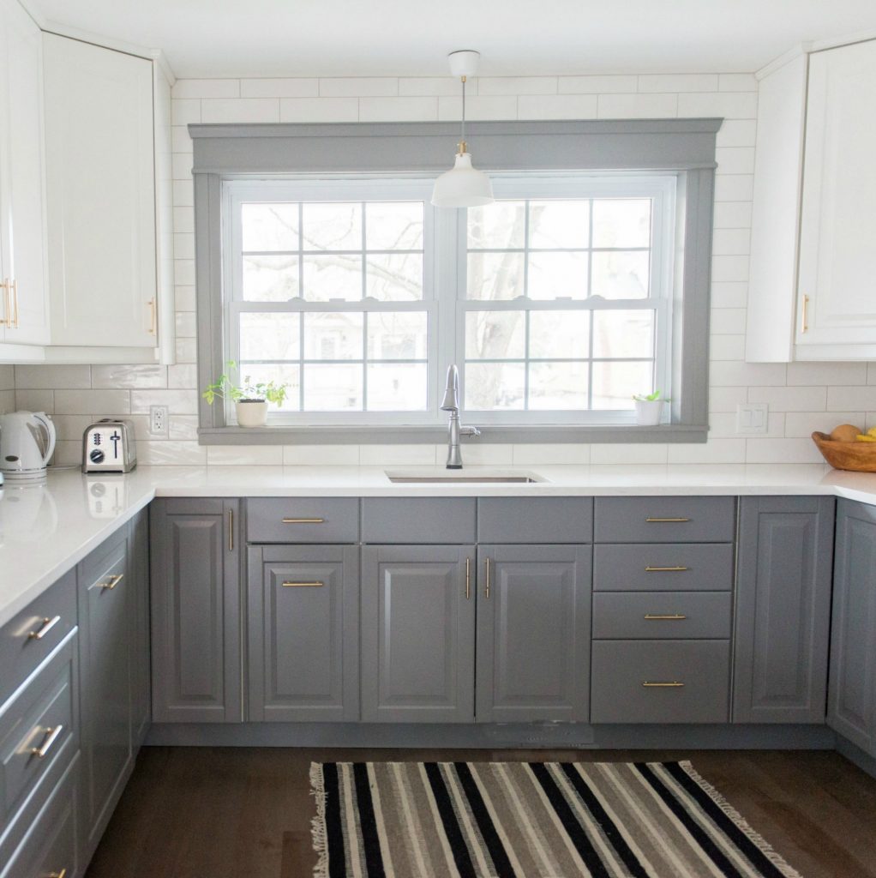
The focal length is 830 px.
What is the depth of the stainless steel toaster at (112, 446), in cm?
293.8
